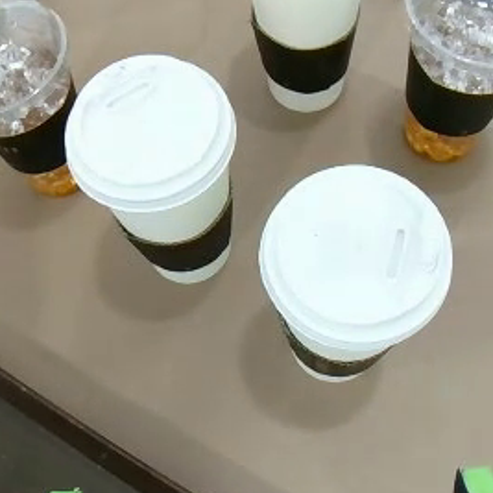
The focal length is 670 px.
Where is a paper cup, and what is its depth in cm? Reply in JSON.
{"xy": [353, 253], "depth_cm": 29.6}
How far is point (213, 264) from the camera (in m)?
0.463
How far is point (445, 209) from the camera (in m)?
0.469
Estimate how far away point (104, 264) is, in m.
0.495
